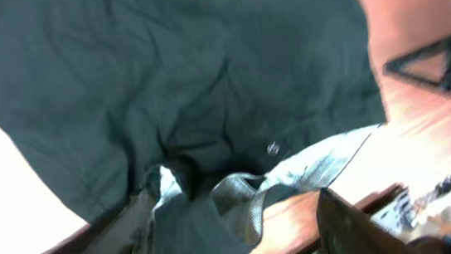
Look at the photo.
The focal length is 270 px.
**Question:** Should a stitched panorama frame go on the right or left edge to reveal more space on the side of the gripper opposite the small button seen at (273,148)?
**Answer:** left

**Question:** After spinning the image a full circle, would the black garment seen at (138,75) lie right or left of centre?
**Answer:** left

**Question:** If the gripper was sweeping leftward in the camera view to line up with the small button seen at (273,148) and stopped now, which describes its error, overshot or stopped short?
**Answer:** overshot

